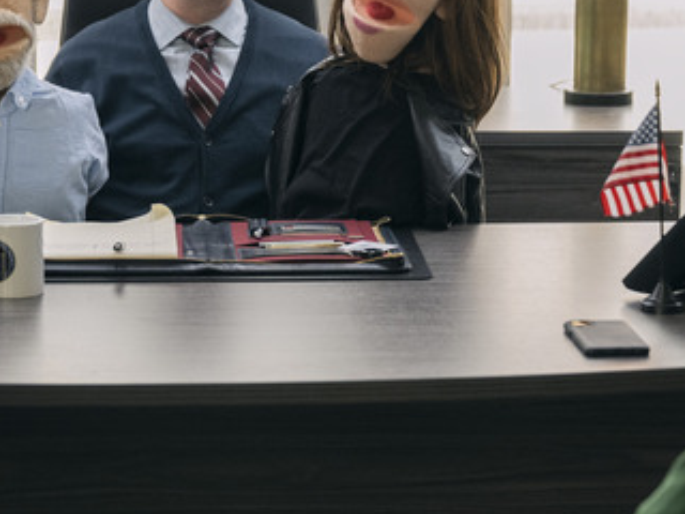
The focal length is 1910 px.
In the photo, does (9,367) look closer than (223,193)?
Yes

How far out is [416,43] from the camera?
305 cm

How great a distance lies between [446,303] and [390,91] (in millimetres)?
636

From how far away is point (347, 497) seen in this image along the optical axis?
236cm

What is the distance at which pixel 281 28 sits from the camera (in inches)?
138

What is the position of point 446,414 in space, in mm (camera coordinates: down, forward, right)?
(193, 2348, 127)

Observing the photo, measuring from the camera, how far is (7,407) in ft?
7.58

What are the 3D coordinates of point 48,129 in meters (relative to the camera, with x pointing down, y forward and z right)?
(-0.20, 3.02, -0.47)

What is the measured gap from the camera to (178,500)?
7.73 ft

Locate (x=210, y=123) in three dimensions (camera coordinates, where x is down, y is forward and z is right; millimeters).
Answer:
(-234, 3346, -231)

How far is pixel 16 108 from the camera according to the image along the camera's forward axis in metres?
3.00

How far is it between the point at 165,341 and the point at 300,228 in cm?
58

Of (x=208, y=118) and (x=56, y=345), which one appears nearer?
(x=56, y=345)

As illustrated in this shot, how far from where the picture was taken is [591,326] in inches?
90.9

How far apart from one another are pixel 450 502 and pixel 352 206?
0.71m

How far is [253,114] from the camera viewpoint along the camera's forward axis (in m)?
3.36

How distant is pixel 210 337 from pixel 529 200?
1.71m

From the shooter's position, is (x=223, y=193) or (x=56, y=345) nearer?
(x=56, y=345)

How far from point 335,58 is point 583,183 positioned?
0.94 metres

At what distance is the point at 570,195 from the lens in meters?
3.89

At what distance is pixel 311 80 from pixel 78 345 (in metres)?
0.99
